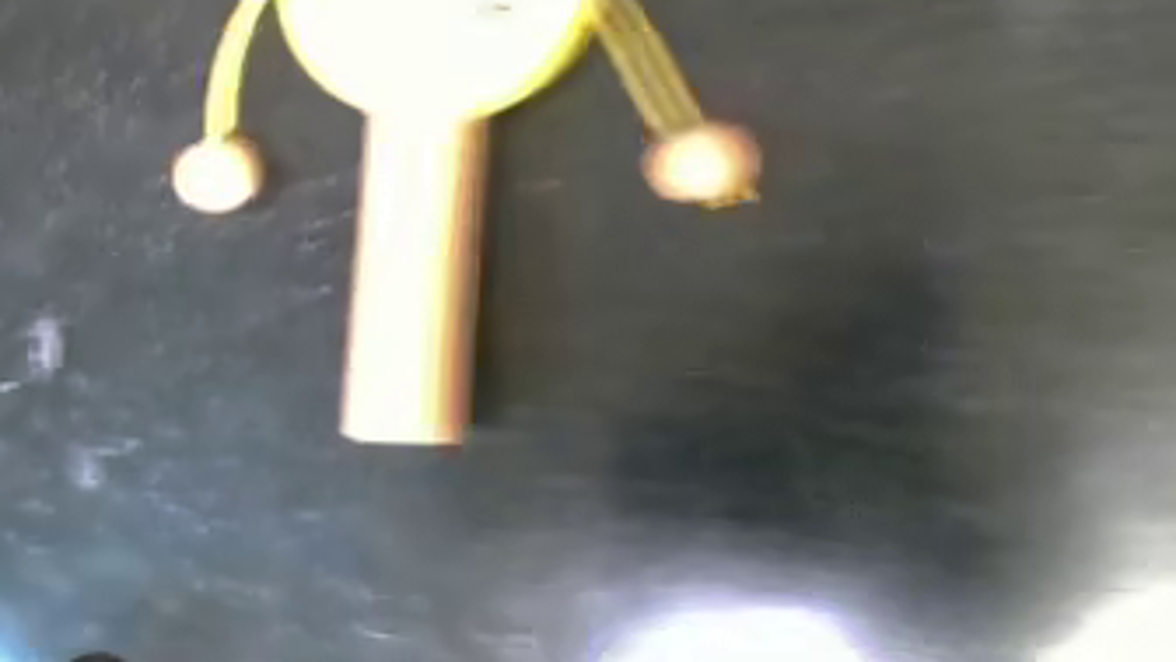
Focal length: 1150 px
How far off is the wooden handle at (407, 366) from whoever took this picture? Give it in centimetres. 19 centimetres
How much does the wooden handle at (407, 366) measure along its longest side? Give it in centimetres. 6 centimetres
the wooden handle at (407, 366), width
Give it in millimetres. 20 millimetres
